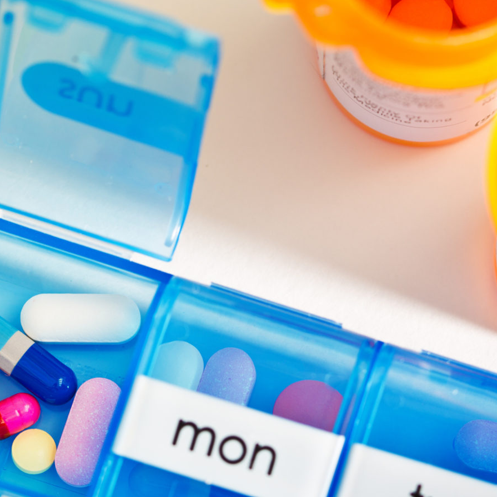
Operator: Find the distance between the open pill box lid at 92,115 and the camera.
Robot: 0.160 meters
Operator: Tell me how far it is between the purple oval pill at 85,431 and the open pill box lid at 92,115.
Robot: 0.048 meters
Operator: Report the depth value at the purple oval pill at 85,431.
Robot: 0.156 meters
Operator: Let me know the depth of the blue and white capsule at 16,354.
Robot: 0.158 meters
